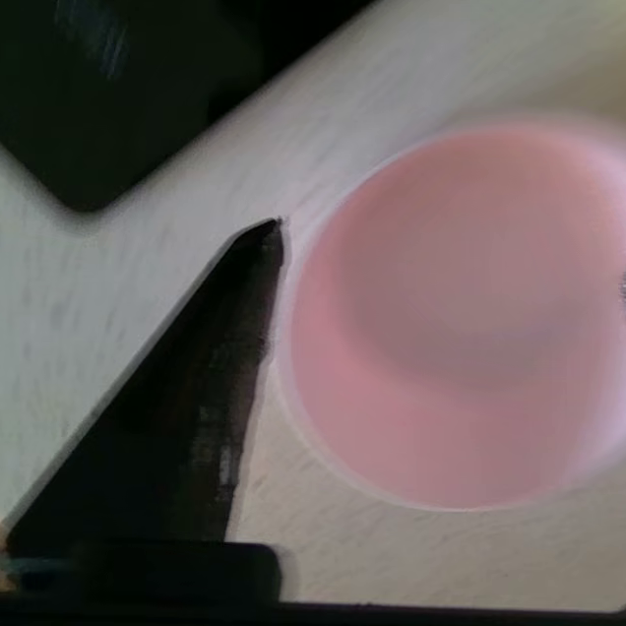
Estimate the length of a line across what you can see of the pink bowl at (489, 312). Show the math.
Actual size ≈ 13.6 cm
Edge pixels: (415, 504), (565, 118)
Size in the image = √((565 − 415)² + (504 − 118)²) = 414 px
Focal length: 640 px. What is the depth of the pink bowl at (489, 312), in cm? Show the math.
Distance from the camera = focal length × actual size / size in the image = 640 × 13.6 / 414 = 21.0 cm
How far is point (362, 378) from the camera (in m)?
0.221
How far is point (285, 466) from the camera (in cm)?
24.7
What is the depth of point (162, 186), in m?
0.193
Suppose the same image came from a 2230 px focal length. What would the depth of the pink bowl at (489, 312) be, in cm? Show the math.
Distance from the camera = focal length × actual size / size in the image = 2230 × 13.6 / 414 = 73.3 cm
